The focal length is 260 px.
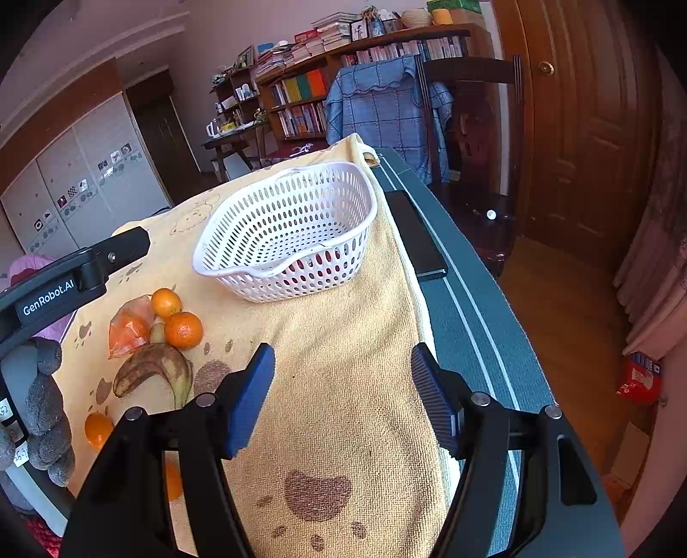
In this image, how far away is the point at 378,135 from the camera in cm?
105.9

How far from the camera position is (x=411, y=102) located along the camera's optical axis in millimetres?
847

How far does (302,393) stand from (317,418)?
0.075 ft

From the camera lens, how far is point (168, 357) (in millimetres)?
197

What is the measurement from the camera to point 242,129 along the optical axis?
1.73m

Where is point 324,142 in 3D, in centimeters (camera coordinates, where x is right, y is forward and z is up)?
(-9.9, 144.9, 84.2)

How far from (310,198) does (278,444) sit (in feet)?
0.86

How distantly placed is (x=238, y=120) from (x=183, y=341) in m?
2.73

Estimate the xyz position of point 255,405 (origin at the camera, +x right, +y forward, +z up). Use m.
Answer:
(-0.032, 0.087, -0.046)

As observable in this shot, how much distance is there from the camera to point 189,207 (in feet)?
1.61

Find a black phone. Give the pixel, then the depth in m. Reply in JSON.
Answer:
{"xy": [414, 234], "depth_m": 0.271}

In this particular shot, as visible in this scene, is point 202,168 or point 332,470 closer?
point 332,470

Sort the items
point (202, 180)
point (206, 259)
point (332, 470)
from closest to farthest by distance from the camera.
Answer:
1. point (332, 470)
2. point (206, 259)
3. point (202, 180)

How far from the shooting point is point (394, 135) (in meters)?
1.00

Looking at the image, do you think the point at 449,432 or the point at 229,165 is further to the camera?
the point at 229,165

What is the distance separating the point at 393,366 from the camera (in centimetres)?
17.7

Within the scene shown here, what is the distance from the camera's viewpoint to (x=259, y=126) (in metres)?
1.75

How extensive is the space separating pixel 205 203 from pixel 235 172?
2.81 metres
